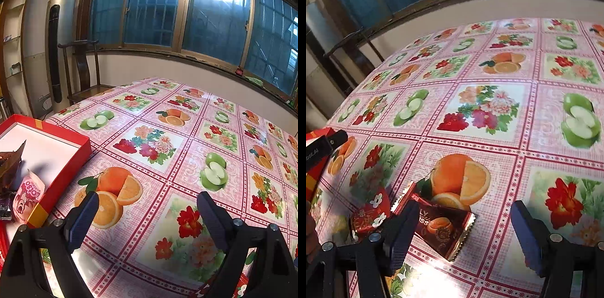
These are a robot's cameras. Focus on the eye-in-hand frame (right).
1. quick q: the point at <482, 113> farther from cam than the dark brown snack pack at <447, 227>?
yes
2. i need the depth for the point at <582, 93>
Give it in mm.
Maybe 173 millimeters.
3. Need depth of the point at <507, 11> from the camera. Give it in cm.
84.3 centimeters, roughly.
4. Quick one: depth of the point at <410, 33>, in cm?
126.1 centimeters, roughly.
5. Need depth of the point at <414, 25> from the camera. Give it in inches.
It's 46.6 inches away.
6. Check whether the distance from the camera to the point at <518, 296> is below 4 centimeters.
no
